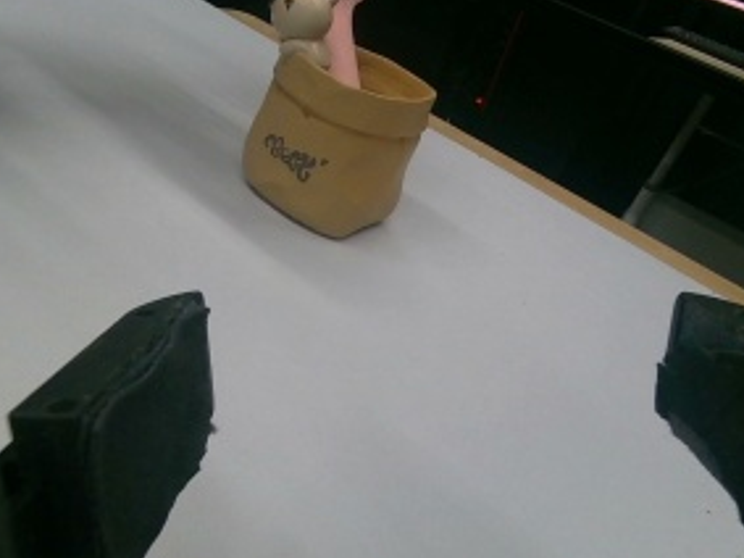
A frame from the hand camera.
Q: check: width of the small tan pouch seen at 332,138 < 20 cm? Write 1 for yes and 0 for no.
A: 1
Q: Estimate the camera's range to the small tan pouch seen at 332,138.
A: about 26 cm
